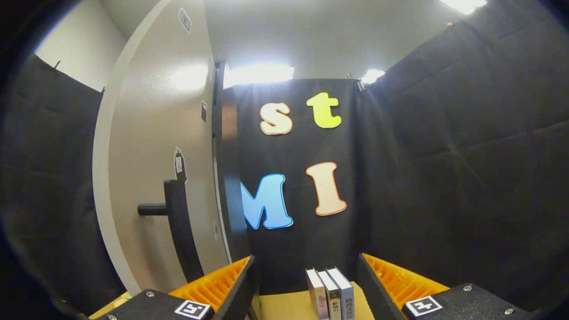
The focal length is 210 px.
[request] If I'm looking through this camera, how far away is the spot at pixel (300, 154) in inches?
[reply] ~41.9 in
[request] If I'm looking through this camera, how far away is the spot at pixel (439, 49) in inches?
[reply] ~22.4 in
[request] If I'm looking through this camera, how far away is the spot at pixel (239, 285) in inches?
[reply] ~3.7 in
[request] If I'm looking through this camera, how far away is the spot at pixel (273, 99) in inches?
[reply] ~46.1 in
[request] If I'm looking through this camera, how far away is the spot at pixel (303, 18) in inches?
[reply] ~65.2 in
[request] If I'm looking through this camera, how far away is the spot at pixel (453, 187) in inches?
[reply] ~21.7 in
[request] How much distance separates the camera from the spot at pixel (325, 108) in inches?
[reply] ~46.3 in
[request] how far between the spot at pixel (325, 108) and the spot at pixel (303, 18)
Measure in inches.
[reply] ~57.1 in
